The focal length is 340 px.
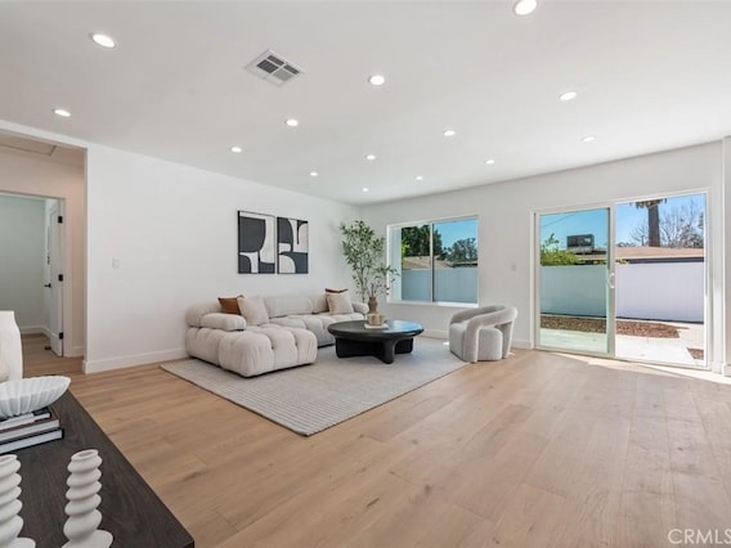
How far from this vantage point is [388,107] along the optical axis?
306 centimetres

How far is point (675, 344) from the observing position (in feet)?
17.9

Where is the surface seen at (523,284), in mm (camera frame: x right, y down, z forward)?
(2412, 169, 5286)

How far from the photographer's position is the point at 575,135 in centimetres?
373

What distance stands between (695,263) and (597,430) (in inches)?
215

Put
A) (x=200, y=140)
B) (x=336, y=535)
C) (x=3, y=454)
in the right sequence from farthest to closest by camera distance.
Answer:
(x=200, y=140)
(x=336, y=535)
(x=3, y=454)

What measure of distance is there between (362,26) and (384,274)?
208 inches

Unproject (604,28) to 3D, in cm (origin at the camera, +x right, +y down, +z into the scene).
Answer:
(147, -151, 214)

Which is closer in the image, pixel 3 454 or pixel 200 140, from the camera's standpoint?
pixel 3 454

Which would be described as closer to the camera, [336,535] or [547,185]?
[336,535]

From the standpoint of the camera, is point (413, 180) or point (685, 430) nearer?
point (685, 430)

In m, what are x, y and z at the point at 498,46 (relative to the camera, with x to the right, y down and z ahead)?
(0.88, -1.50, 2.27)

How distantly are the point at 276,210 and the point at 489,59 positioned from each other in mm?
4200

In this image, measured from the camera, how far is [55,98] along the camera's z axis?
2.85 meters

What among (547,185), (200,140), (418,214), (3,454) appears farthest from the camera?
(418,214)

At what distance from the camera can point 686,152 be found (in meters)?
4.15

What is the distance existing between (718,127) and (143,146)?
6258 millimetres

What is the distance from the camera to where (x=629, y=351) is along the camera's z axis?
5.00 meters

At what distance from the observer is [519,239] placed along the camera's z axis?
5344 millimetres

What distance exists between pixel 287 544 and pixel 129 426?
5.79 feet

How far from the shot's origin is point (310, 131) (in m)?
3.58

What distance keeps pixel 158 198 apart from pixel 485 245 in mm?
4882

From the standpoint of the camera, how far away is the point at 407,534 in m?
1.46
